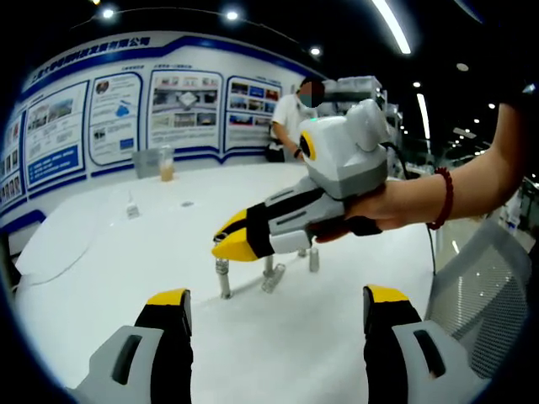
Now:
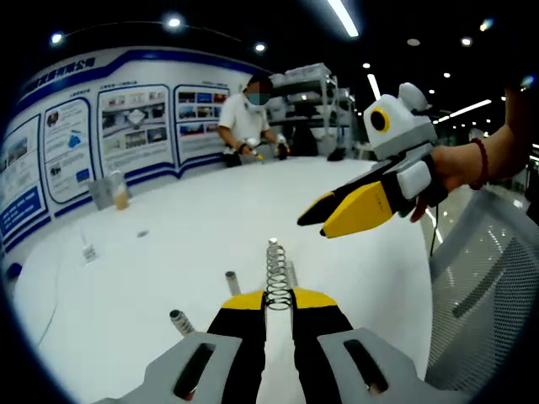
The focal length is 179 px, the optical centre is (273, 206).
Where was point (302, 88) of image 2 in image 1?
[353, 98]
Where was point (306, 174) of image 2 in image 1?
hidden
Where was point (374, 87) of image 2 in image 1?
[422, 107]
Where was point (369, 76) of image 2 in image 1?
[418, 95]
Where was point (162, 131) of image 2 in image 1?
[212, 117]
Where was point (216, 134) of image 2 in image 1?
[265, 128]
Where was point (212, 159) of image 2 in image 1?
[257, 151]
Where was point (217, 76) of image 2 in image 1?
[271, 73]
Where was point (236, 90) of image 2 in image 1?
[288, 89]
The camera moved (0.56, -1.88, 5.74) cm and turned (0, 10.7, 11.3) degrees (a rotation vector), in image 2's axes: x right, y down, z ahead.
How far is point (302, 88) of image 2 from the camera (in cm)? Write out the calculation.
In image 1: (353, 98)
Lens distortion: too large to triangulate
Depth by eye ≈ 229.5 cm
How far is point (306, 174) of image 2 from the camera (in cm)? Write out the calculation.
In image 1: hidden, so can't triangulate
Depth by eye ≈ 91.1 cm
